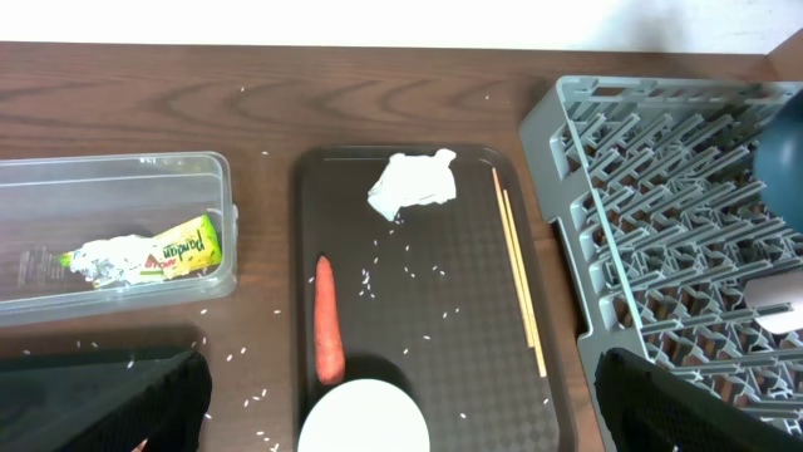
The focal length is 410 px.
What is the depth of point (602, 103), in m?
0.582
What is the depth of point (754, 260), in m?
0.573
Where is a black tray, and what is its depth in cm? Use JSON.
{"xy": [467, 371], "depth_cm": 45.7}
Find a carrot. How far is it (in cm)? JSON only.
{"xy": [330, 358], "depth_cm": 41.2}
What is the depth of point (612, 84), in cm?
54.7
